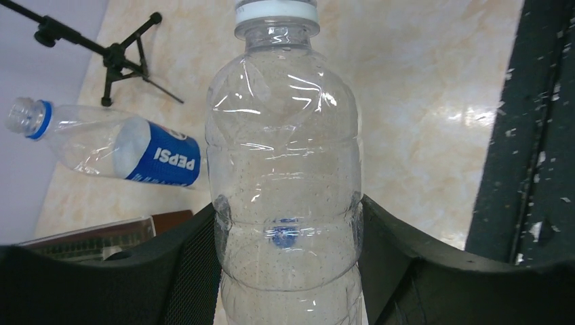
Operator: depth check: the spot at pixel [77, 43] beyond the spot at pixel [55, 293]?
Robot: yes
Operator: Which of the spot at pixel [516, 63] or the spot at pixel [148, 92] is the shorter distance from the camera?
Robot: spot at pixel [516, 63]
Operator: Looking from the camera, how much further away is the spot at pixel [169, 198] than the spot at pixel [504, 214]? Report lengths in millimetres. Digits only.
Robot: 169
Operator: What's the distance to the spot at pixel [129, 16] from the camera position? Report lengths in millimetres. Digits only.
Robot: 562
